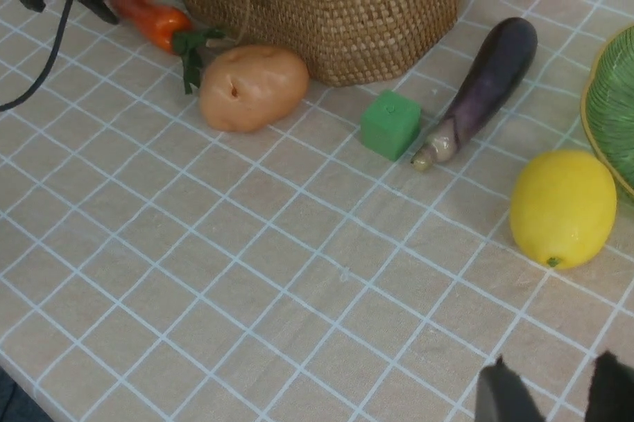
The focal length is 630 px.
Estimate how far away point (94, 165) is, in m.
0.553
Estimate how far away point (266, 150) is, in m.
0.538
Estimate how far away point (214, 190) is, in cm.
52.1
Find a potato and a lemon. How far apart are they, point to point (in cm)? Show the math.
Potato: at (254, 82), depth ≈ 50.6 cm
Lemon: at (562, 210), depth ≈ 40.1 cm
Difference across the image ≈ 23.3 cm
Depth difference = 50.6 - 40.1 = 10.5 cm
Distance = sqrt(difference across the image^2 + depth difference^2) = sqrt(23.3^2 + 10.5^2) = 25.6 cm
